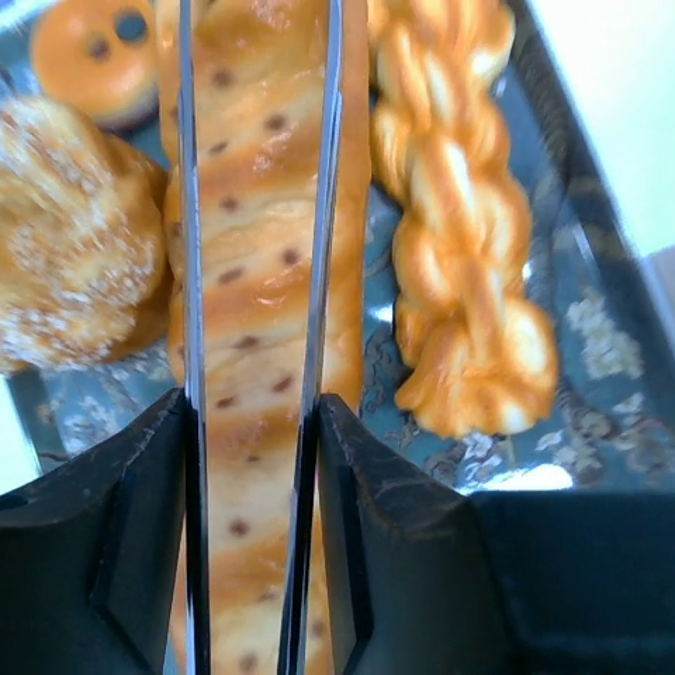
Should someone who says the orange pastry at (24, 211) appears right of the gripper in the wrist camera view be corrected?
Yes.
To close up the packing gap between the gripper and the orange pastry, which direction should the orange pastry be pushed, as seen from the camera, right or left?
Right.
